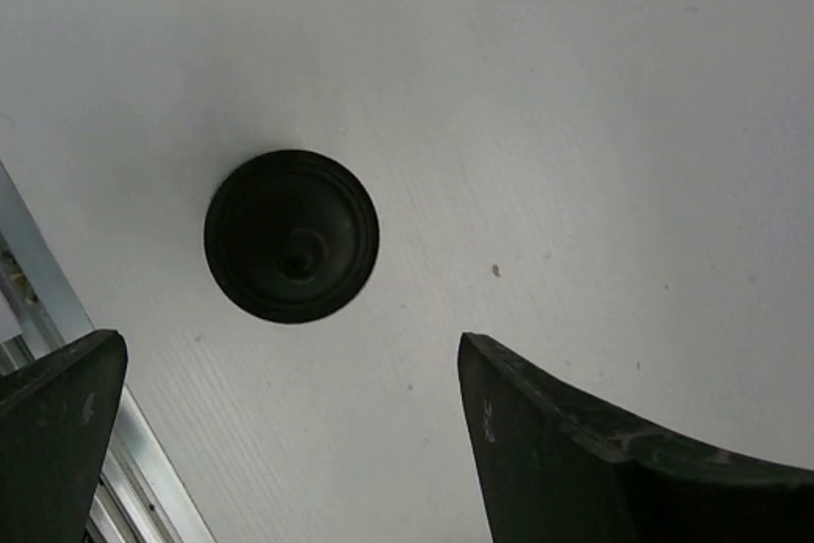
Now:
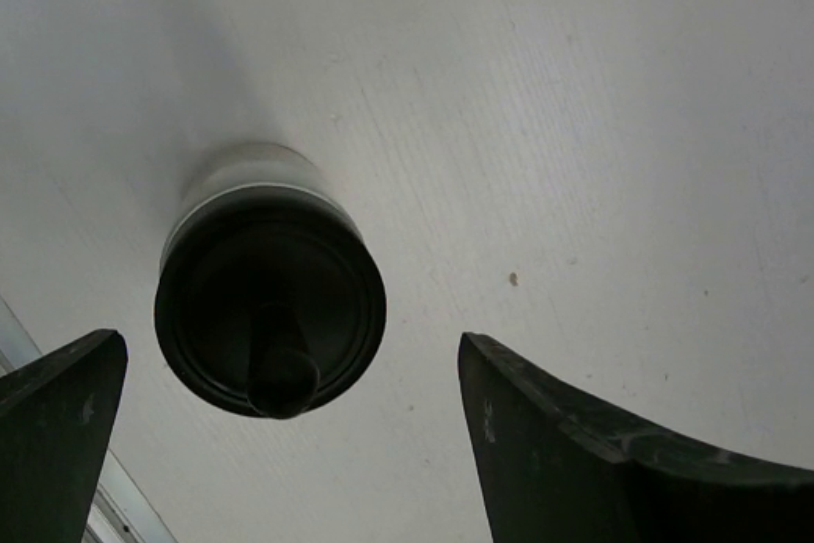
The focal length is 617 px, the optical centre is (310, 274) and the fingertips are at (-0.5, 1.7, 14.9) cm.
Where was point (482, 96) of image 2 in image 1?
[463, 115]
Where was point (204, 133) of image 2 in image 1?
[237, 139]
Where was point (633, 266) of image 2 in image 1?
[599, 261]
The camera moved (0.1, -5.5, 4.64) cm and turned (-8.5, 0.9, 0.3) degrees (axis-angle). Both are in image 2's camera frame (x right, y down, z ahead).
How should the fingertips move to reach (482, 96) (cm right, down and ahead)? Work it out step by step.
Same point in image 1: (463, 115)
Lens distortion: small
Corrected for the turn = (463, 115) rotated by (8.5, -0.9, -0.3) degrees = (459, 13)
Shift in y = 13 − 96 = -83 px
Pixels from centre = 13 − 274 = -261 px
Depth = (focal length × move down − pixels from centre × move ahead) ÷ shift = (617 × (-5.5) − (-261) × 4.64) ÷ (-83) = (-3393.5 − (-1211.04)) ÷ (-83) = -2182.46 ÷ (-83) = 26.3 cm
Right of the camera = (x − centre x) × depth ÷ focal length = (482 − 310) × 26.3 ÷ 617 = 7.3 cm
Down from the camera = (y − centre y) × depth ÷ focal length = (96 − 274) × 26.3 ÷ 617 = -7.6 cm
From the fingertips = (right, down, depth) − fingertips = (7.3, -7.6, 26.3) − (-0.5, 1.7, 14.9) = (7.8, -9.3, 11.4) cm
Between the fingers? no
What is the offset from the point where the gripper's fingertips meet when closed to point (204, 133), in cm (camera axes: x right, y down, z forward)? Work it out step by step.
Same point in image 1: (237, 139)
Lens distortion: small
Corrected for the turn = (237, 139) rotated by (8.5, -0.9, -0.3) degrees = (223, 39)
Shift in y = 39 − 133 = -94 px
Pixels from centre = 39 − 274 = -235 px
Depth = (focal length × move down − pixels from centre × move ahead) ÷ shift = (617 × (-5.5) − (-235) × 4.64) ÷ (-94) = (-3393.5 − (-1090.4)) ÷ (-94) = -2303.1 ÷ (-94) = 24.5 cm
Right of the camera = (x − centre x) × depth ÷ focal length = (204 − 310) × 24.5 ÷ 617 = -4.2 cm
Down from the camera = (y − centre y) × depth ÷ focal length = (133 − 274) × 24.5 ÷ 617 = -5.6 cm
From the fingertips = (right, down, depth) − fingertips = (-4.2, -5.6, 24.5) − (-0.5, 1.7, 14.9) = (-3.7, -7.3, 9.6) cm
Between the fingers? no
